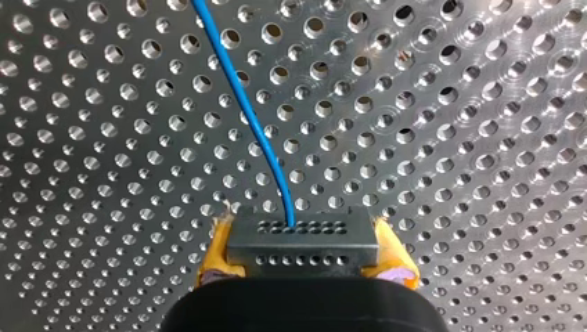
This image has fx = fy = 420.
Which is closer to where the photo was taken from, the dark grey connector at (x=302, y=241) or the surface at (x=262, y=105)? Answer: the dark grey connector at (x=302, y=241)
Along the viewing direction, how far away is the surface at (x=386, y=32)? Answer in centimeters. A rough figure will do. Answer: about 19 centimeters
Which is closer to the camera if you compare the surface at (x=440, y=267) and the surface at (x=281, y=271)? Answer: the surface at (x=281, y=271)
